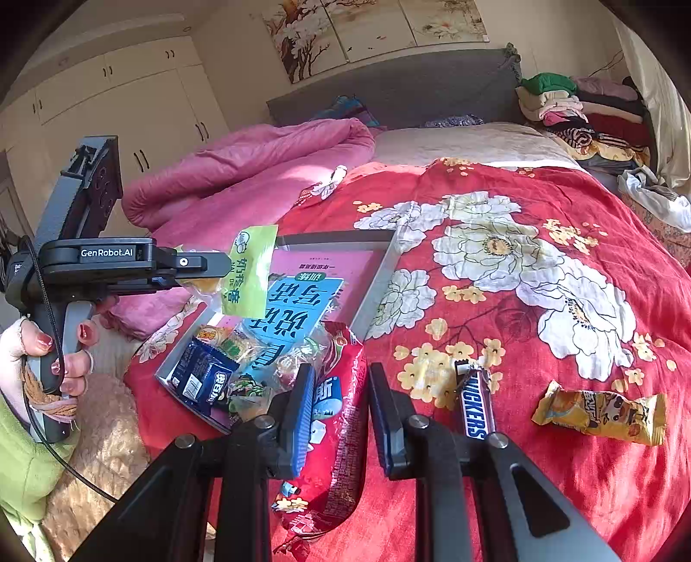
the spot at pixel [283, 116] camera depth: 195 centimetres
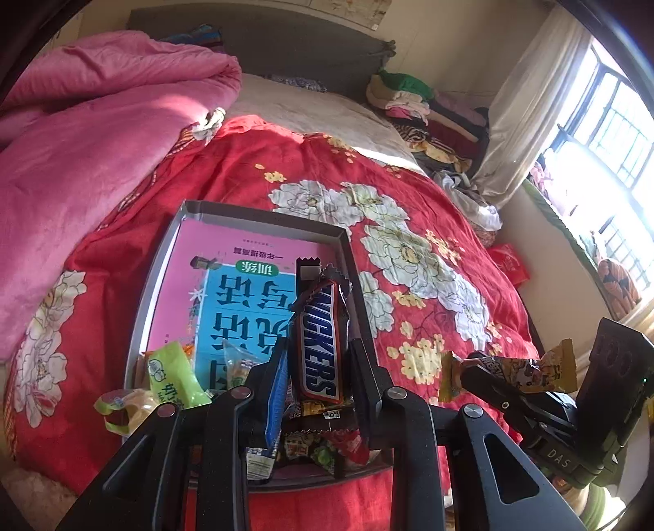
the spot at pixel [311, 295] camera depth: 12 centimetres
